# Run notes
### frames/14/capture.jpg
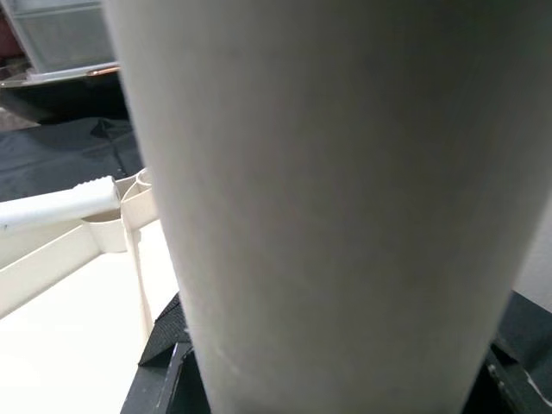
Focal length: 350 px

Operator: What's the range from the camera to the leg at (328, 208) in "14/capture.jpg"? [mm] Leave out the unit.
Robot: 45
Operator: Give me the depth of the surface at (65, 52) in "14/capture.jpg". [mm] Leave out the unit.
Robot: 489
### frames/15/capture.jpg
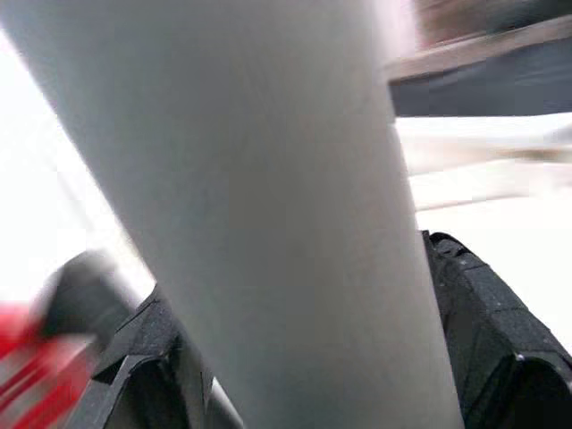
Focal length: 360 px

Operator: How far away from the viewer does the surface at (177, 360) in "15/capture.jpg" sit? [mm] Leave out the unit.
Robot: 62
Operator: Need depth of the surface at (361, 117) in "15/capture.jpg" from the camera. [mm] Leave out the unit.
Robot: 47
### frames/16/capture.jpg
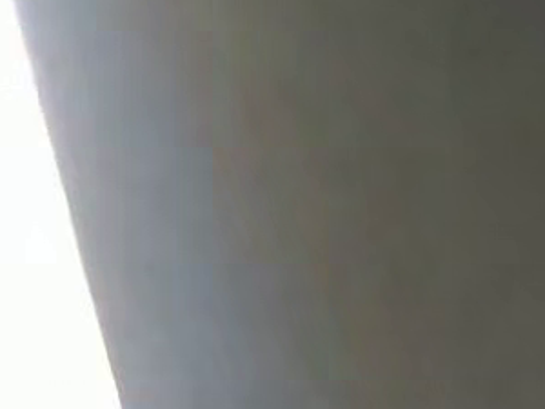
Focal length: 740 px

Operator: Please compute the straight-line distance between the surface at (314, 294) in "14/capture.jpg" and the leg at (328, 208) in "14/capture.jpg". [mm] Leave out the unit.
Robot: 14
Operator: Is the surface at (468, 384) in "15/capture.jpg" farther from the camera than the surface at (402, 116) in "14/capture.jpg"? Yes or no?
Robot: yes
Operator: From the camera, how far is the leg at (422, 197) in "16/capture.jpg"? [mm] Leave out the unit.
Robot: 45
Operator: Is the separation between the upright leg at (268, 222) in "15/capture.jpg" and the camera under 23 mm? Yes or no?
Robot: no
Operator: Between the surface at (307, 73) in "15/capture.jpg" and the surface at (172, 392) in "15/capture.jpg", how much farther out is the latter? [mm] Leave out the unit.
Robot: 20
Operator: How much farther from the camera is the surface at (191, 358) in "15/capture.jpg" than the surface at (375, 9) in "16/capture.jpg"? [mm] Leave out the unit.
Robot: 23
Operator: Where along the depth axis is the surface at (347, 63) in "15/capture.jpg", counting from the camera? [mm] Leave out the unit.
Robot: 44
